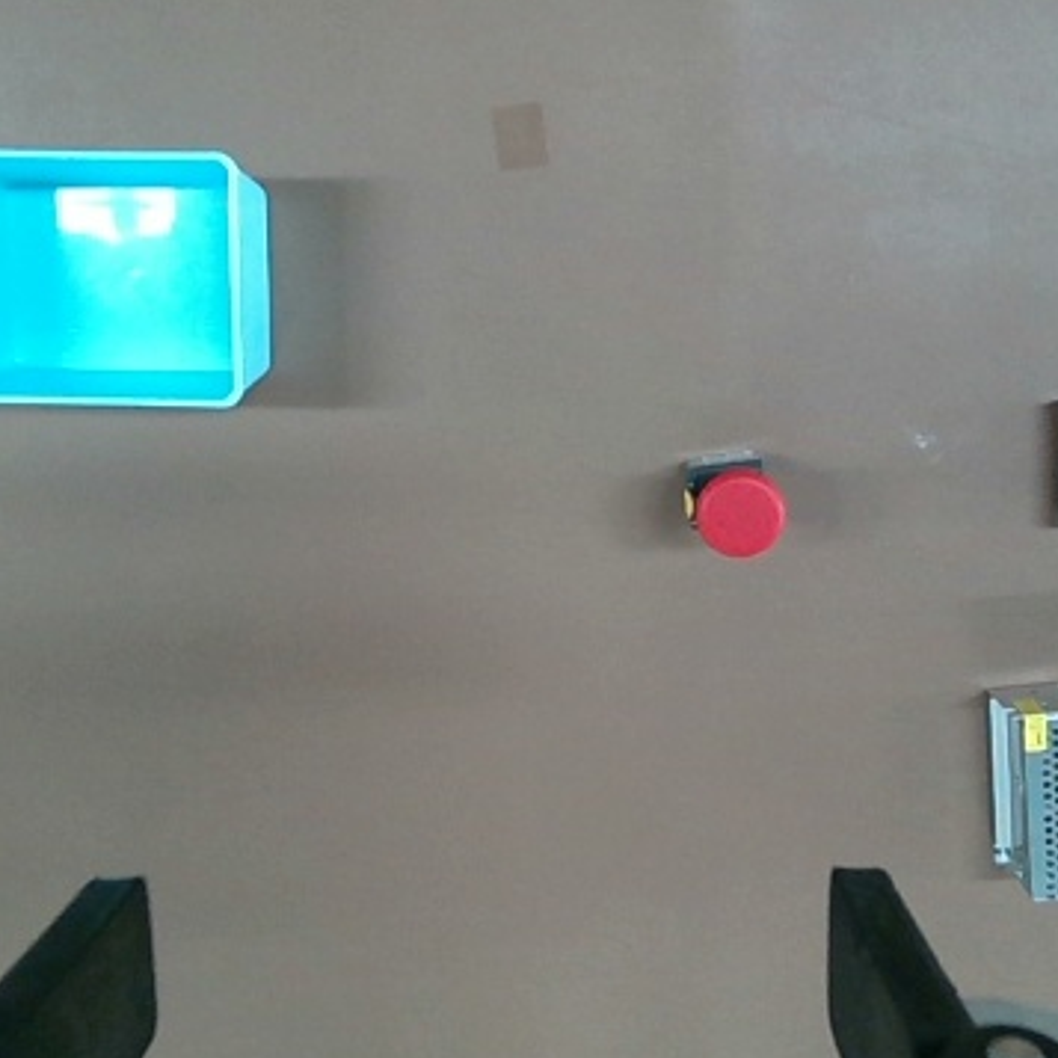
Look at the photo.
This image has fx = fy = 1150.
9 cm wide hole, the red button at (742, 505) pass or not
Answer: yes
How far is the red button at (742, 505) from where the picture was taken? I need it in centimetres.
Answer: 50.1
